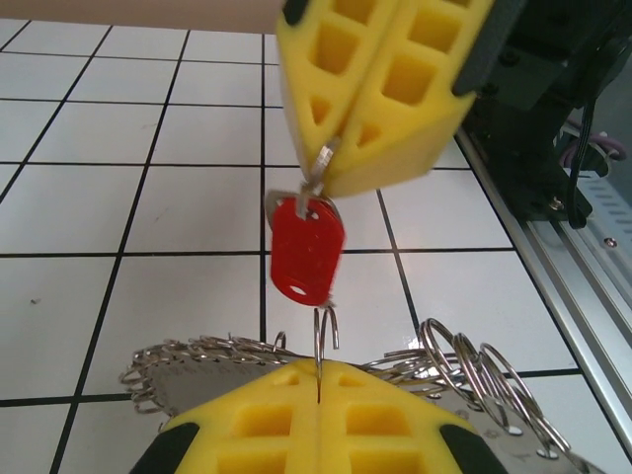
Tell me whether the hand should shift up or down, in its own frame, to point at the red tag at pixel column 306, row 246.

It's up in the gripper's frame.

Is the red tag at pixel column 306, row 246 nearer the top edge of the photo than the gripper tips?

Yes.

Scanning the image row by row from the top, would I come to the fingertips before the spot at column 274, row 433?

Yes.

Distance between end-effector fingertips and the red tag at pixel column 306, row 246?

My estimate: 33 mm.

